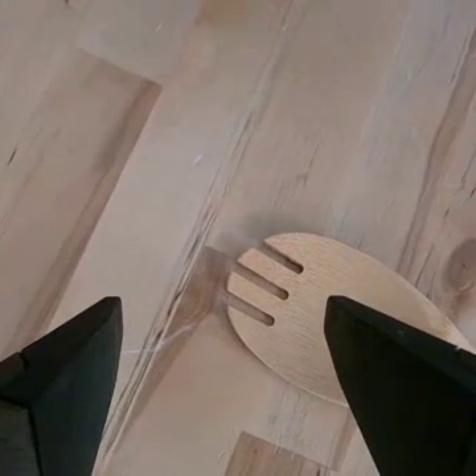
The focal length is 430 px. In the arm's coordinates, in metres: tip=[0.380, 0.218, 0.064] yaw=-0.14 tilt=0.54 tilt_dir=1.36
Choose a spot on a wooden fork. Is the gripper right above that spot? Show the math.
Wooden fork: pixel (304, 317)
Spot straight below the gripper: (210, 311)
Gap right in the picture ≈ 0.041 m
Gap up in the picture ≈ -0.002 m
Picture right, in the arm's axes = (cos(yaw), sin(yaw)) = (cos(-0.14), sin(-0.14)) = (0.990, -0.140)
Picture up, in the arm's axes = (-sin(yaw), cos(yaw)) = (0.140, 0.990)
Move = gap right * picture right + gap up * picture up = 0.041 * (0.990, -0.140) + (-0.002) * (0.140, 0.990) = (0.040, -0.008) m
Goal = tip + move = (0.380, 0.218) + (0.040, -0.008) = (0.420, 0.210) m
Distance to move = sqrt(0.040^2 + (-0.008)^2) = 0.041 m
Lined up (within 0.02 m)? 0.041 >= 0.02, so no
